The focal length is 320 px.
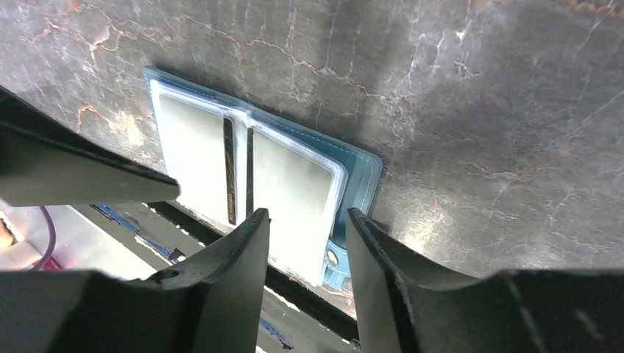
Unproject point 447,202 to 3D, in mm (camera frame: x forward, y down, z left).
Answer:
(144, 11, -62)

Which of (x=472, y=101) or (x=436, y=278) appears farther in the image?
(x=472, y=101)

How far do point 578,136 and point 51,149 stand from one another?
190 millimetres

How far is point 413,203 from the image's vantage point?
0.501 ft

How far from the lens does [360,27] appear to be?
0.124 metres

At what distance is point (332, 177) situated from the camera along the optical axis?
0.496ft

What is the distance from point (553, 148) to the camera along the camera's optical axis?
0.112m

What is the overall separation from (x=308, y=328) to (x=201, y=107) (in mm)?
198

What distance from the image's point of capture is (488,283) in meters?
0.038

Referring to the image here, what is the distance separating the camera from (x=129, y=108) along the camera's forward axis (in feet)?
0.779

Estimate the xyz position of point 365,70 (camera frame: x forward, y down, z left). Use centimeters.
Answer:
(13.2, -4.4, -2.3)

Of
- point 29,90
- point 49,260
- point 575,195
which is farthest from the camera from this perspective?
point 49,260

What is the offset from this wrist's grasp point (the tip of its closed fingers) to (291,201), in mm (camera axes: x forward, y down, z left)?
(28, -4, 10)

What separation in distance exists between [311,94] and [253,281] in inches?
3.48

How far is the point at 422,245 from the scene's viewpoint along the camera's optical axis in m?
0.163

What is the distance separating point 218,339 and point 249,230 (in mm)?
45

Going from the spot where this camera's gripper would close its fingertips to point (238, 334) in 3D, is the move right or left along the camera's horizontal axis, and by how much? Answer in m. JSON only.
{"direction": "left", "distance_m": 0.019}

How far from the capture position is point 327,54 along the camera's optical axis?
0.137 m

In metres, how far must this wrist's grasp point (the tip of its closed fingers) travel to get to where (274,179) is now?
0.037

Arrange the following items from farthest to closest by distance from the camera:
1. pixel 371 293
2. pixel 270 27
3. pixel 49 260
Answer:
1. pixel 49 260
2. pixel 270 27
3. pixel 371 293

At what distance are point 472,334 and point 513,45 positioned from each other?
3.87 inches

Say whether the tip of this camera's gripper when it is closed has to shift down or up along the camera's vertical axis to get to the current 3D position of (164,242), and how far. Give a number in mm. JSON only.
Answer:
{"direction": "down", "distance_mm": 50}

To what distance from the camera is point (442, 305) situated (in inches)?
1.78

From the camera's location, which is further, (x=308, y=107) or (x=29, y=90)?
(x=29, y=90)

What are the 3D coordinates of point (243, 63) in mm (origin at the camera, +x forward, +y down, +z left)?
(162, -58, 34)

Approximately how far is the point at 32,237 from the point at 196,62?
2.488 ft

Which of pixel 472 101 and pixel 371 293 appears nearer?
pixel 371 293
